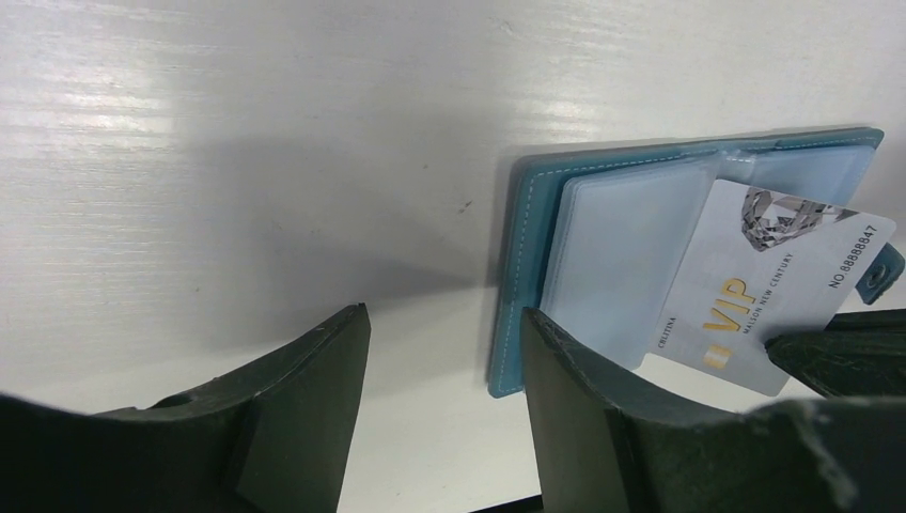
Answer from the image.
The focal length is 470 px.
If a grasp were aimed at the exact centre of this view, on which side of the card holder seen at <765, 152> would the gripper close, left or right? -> left
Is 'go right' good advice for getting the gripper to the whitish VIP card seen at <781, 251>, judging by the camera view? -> yes
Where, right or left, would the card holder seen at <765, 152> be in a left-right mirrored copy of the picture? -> left
